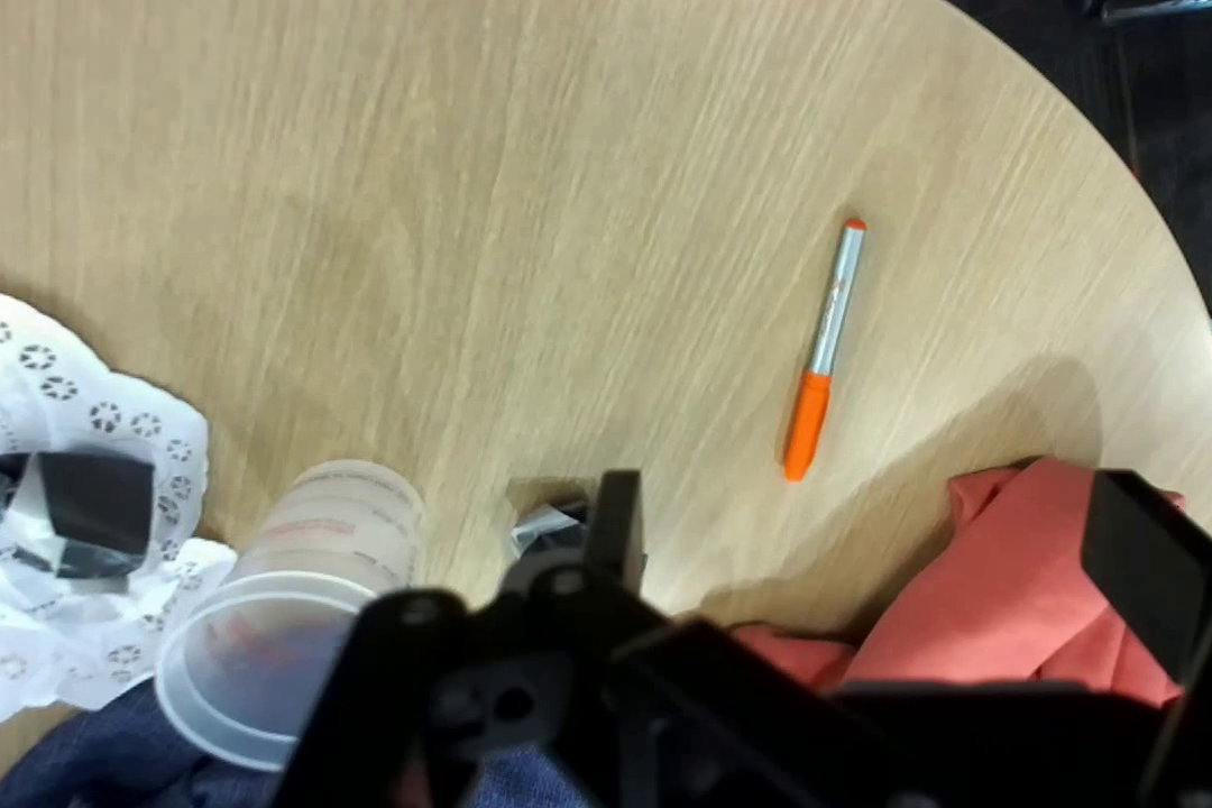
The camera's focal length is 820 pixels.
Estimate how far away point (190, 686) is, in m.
0.322
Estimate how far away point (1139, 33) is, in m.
1.153
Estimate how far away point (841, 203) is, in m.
0.370
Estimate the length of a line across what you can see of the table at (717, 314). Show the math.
True size ≈ 53.9 cm
Endpoints: (54, 314), (1204, 314)
Size in the image = 1204 − 54 = 1150 px
